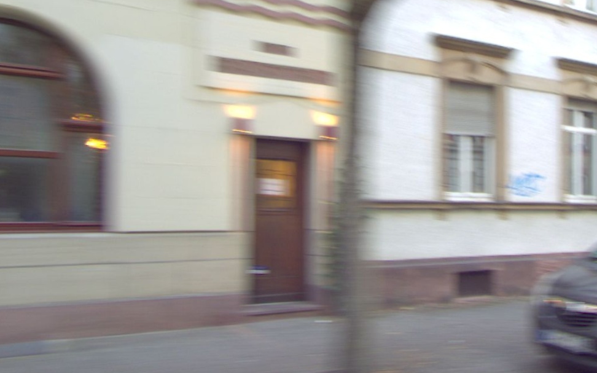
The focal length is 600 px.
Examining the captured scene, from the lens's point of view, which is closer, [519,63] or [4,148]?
[4,148]

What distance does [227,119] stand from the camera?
26.2ft

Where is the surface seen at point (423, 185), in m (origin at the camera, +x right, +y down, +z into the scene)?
(1.92, -0.02, 9.16)

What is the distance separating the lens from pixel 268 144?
860cm

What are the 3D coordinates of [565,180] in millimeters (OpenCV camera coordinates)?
(5229, -117, 11288)

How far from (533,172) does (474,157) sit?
1055mm

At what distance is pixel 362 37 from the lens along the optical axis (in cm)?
432

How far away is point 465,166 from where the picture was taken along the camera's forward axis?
10.3 metres

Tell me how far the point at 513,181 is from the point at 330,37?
648 cm

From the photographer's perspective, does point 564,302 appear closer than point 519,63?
Yes

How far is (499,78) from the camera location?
385 inches

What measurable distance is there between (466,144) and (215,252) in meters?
4.91

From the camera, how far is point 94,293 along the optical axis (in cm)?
725

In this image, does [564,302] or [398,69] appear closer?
[564,302]

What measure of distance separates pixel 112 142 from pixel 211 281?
1.97 meters

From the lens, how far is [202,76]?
7.88 m

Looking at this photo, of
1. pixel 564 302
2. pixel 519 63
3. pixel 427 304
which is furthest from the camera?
pixel 519 63

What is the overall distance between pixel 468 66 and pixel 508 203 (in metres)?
2.25

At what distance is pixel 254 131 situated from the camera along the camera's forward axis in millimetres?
8105

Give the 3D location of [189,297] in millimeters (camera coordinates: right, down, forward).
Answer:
(-1323, 1327, 7704)

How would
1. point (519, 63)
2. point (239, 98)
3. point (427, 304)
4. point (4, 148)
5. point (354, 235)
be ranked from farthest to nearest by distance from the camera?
point (519, 63)
point (427, 304)
point (239, 98)
point (4, 148)
point (354, 235)

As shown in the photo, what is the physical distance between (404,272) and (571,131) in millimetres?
4557

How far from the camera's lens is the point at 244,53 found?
26.7 feet
